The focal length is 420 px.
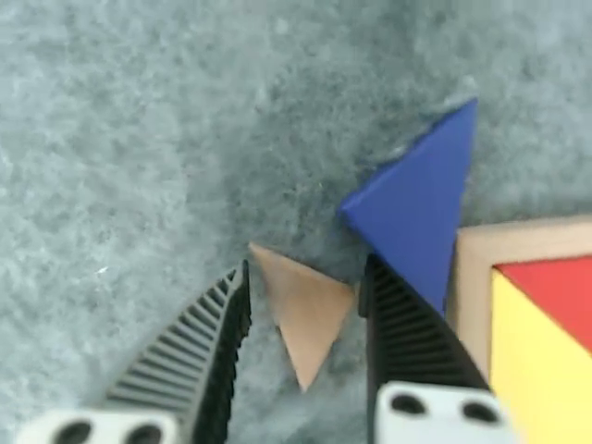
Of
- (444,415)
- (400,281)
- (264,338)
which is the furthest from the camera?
(264,338)

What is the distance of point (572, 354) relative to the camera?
131mm

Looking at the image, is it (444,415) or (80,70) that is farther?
(80,70)

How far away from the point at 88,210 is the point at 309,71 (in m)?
0.075

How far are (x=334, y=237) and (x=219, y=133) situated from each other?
0.046 meters

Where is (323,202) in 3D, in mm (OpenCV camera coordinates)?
(11, -5, 127)

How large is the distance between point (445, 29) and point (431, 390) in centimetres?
9.7

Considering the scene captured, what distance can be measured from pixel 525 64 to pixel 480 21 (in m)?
0.019

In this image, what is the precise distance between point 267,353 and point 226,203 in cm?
5.0

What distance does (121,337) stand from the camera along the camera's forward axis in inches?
5.18

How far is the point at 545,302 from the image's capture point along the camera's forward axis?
12.8cm

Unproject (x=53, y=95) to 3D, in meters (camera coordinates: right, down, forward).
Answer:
(-0.064, -0.033, 0.116)

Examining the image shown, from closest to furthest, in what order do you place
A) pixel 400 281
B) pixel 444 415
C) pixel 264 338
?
1. pixel 444 415
2. pixel 400 281
3. pixel 264 338

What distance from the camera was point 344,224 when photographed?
130 mm

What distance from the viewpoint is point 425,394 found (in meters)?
0.075

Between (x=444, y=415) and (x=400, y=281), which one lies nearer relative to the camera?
(x=444, y=415)

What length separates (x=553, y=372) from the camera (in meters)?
0.132

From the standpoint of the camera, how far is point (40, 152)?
0.119m

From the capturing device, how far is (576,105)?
0.419 feet

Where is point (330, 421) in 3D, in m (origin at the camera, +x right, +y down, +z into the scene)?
(0.015, 0.068, 0.141)

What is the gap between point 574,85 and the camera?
0.126m

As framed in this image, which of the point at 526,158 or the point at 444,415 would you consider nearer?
the point at 444,415
